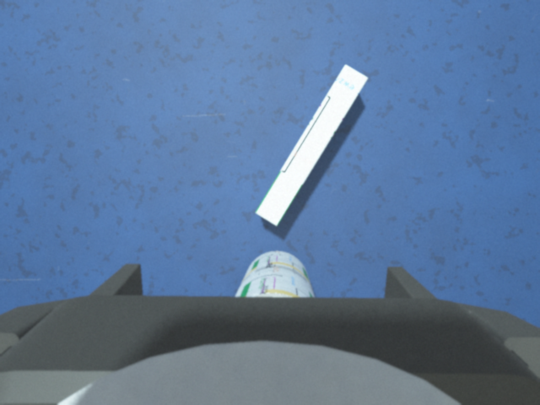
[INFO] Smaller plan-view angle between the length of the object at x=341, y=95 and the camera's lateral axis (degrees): 59
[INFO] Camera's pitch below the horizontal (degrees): 88
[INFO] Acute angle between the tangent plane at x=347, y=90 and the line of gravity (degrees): 90
